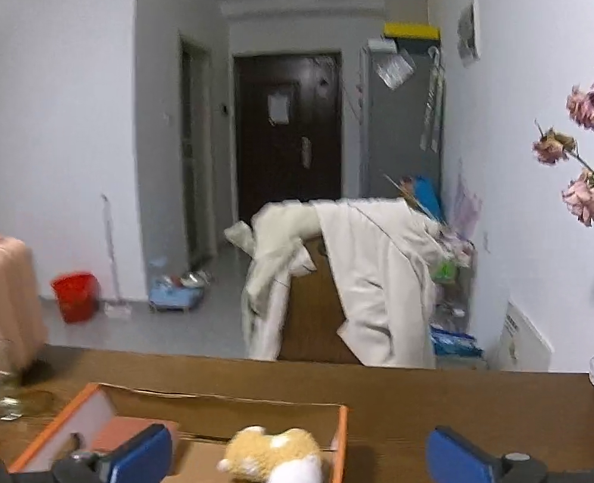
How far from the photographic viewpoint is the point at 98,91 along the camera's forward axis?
262.9cm

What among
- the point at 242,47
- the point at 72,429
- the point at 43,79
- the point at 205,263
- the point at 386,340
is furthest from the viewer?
the point at 242,47

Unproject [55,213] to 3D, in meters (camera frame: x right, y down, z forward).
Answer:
(-1.723, -0.266, 2.850)

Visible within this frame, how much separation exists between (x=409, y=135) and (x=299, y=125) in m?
1.957

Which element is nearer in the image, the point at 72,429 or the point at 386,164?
the point at 72,429

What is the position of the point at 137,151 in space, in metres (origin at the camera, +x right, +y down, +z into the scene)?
(-1.032, -0.620, 2.753)

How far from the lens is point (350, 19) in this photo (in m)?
4.293

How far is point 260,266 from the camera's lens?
121.5 centimetres

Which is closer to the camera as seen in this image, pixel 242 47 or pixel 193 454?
pixel 193 454

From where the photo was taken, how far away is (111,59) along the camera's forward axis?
8.447 ft

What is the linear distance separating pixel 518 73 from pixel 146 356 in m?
1.480

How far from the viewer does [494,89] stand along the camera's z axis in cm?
168.8

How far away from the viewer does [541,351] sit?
111.2cm

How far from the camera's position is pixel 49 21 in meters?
2.539

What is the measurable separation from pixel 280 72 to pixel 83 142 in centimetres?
249.4

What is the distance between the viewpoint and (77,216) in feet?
9.313

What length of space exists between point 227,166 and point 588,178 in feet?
14.526

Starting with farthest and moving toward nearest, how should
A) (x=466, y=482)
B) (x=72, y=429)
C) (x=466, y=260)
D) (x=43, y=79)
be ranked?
(x=43, y=79)
(x=466, y=260)
(x=72, y=429)
(x=466, y=482)

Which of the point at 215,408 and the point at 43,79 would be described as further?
the point at 43,79

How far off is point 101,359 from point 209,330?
77.22 inches

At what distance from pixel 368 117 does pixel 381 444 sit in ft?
8.884

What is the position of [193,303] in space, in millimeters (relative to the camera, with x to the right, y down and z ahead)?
(-729, 423, 3054)

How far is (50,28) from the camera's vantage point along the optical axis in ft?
8.367
